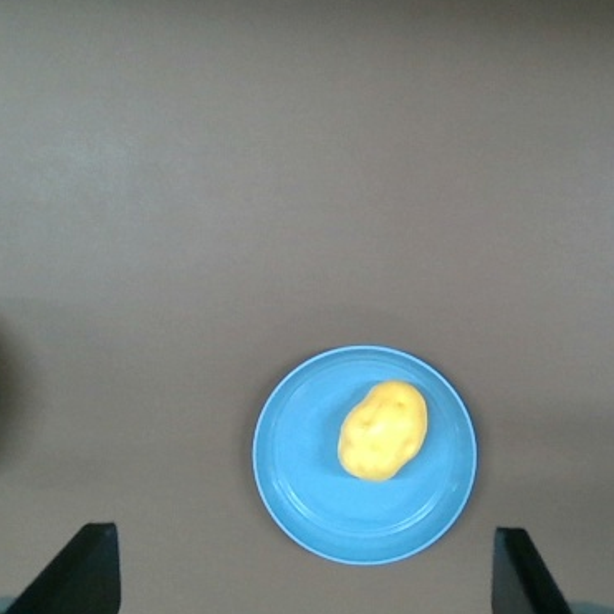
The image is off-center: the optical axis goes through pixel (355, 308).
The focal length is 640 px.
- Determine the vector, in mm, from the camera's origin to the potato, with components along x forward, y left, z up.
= (541, -25, -102)
